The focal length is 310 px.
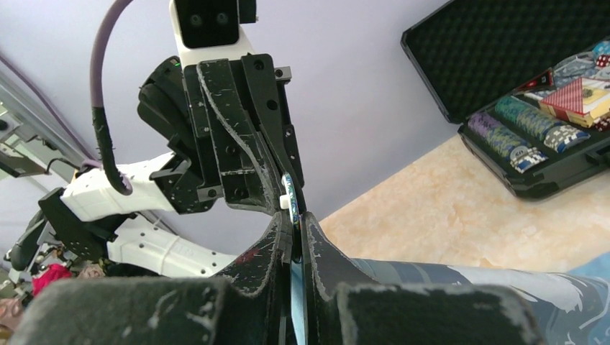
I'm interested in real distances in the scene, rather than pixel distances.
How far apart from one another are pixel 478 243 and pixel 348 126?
0.368m

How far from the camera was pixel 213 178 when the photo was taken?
23.0 cm

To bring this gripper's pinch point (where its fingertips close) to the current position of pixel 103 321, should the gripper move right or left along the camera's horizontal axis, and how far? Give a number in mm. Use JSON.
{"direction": "left", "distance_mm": 16}

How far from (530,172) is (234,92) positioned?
0.414 m

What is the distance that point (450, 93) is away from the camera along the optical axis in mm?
597

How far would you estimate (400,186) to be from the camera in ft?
2.159

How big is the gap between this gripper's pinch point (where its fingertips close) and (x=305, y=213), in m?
0.010

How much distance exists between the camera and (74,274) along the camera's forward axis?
7.696ft

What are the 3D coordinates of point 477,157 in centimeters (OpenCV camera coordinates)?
(31.3, -3.2, 56.3)

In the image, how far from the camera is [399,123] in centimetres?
70.9

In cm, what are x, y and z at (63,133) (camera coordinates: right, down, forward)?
(-52.8, -9.0, 67.2)

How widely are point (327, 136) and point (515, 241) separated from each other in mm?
421

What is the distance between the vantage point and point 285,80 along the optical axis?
24.0 centimetres

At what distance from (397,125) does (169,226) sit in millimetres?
628

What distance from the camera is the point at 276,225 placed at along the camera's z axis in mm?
121

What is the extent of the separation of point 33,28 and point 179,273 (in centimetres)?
55.9

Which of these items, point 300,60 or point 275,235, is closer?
point 275,235

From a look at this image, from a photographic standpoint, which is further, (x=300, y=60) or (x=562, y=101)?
(x=300, y=60)

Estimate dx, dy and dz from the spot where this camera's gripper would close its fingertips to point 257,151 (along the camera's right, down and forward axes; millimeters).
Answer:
(-23, -34, 26)

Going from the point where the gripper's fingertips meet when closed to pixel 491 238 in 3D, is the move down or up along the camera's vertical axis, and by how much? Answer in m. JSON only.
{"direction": "down", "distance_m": 0.071}

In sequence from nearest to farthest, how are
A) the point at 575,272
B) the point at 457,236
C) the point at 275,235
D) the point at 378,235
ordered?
the point at 275,235 → the point at 575,272 → the point at 457,236 → the point at 378,235

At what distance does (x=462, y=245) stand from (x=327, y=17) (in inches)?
18.80

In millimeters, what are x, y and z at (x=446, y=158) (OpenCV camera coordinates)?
(287, -33, 632)

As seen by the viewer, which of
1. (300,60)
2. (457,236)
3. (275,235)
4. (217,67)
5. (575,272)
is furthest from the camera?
(300,60)

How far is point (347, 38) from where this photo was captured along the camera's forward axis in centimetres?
62.4

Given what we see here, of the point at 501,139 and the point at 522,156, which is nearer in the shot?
the point at 522,156

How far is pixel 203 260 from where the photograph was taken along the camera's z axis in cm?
47.2
